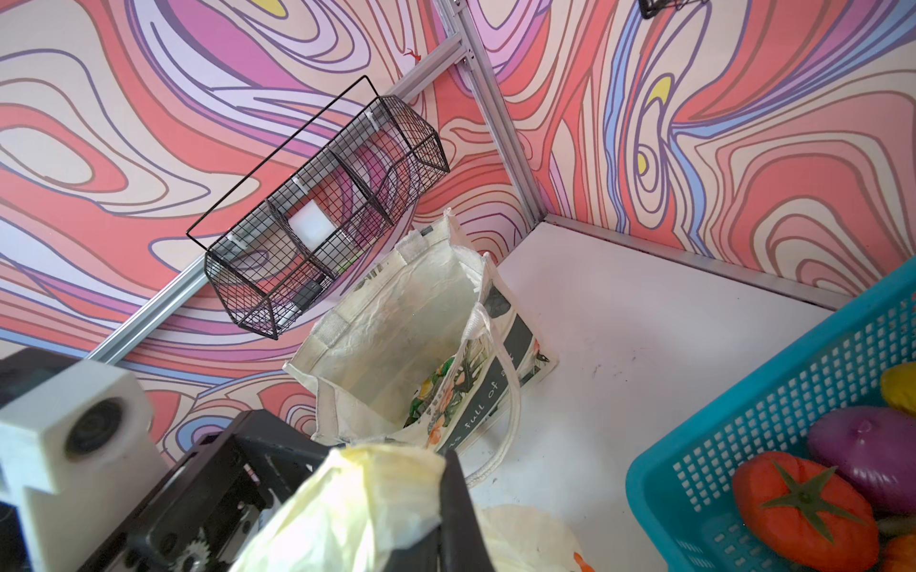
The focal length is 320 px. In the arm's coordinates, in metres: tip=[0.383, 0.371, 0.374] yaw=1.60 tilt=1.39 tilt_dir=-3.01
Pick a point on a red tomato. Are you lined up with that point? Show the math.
Red tomato: at (780, 525)
Where the gripper would land if it went straight down: (436, 467)
Gap right in the picture ≈ 0.136 m
Gap up in the picture ≈ 0.038 m (as if seen from straight overhead; perspective puts the point's pixel below the landing spot)
Picture right, in the arm's axes = (cos(yaw), sin(yaw)) = (cos(1.60), sin(1.60)) = (-0.029, 1.000)
Picture up, in the arm's axes = (-sin(yaw), cos(yaw)) = (-1.000, -0.029)
Move = gap right · picture right + gap up · picture up = 0.136 · (-0.029, 1.000) + 0.038 · (-1.000, -0.029) = (-0.042, 0.135) m
Goal = tip + move = (0.383, 0.371) + (-0.042, 0.135) = (0.341, 0.506) m
Length of the move = √((-0.042)² + 0.135²) = 0.141 m
Lined up (within 0.02 m)? 0.141 ≥ 0.02, so no
